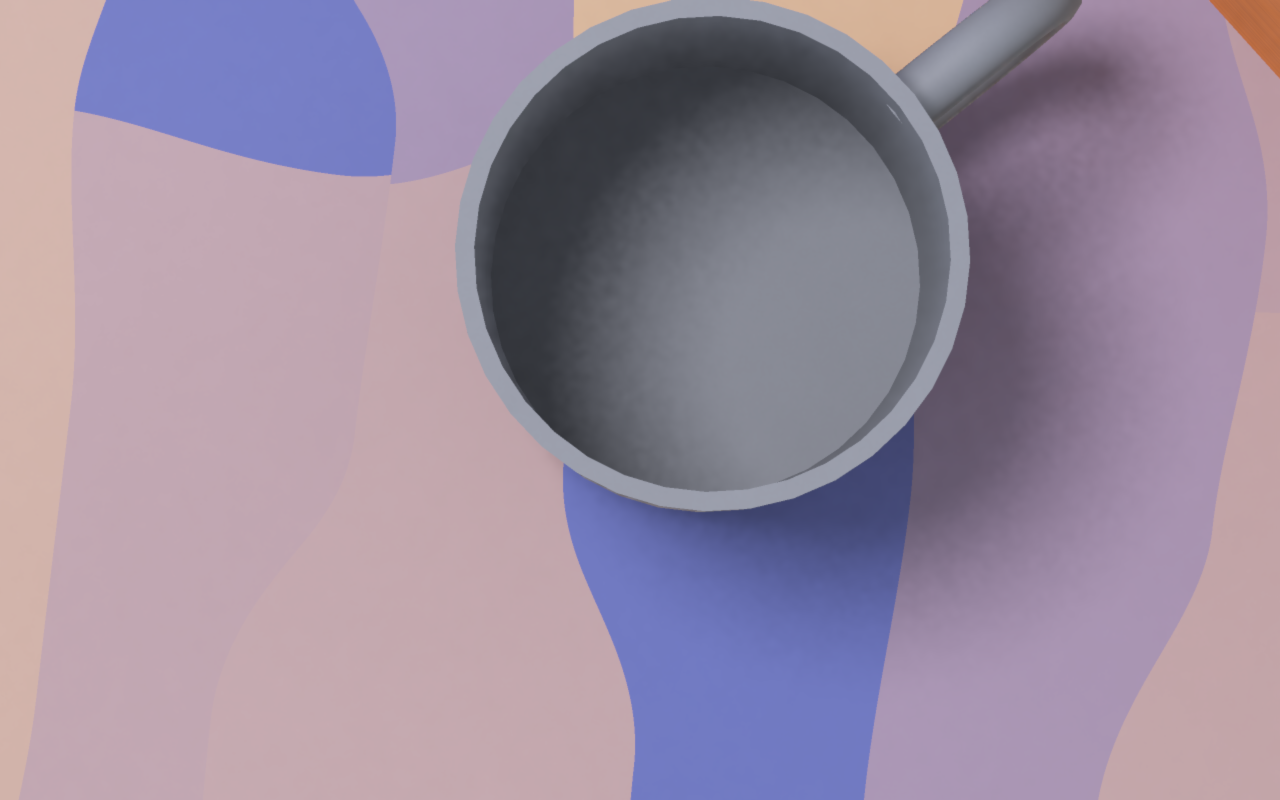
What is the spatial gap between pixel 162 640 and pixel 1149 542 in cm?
17.3

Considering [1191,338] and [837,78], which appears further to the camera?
[1191,338]

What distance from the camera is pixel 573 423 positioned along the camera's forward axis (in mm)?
727

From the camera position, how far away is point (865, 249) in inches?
28.67

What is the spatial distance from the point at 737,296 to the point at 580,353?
29 millimetres

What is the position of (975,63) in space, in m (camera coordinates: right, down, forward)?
(0.053, -0.053, 0.665)

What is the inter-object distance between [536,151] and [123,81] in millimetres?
74

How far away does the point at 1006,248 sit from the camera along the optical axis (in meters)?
0.732

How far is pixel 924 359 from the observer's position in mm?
657

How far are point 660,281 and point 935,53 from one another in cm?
8.3

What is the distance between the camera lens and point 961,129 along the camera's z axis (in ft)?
2.404

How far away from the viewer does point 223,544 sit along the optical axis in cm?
73.1

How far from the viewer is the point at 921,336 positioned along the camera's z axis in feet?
2.285

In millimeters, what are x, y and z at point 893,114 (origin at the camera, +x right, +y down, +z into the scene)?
(41, -46, 670)

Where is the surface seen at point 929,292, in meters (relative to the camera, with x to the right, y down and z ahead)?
(0.048, -0.018, 0.699)

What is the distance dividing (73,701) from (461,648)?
6.8 cm

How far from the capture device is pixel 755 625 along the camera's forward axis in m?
0.730

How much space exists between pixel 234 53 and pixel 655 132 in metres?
0.075

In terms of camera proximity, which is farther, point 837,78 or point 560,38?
point 560,38

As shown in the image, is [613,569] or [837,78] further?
[613,569]

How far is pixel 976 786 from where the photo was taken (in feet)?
2.394
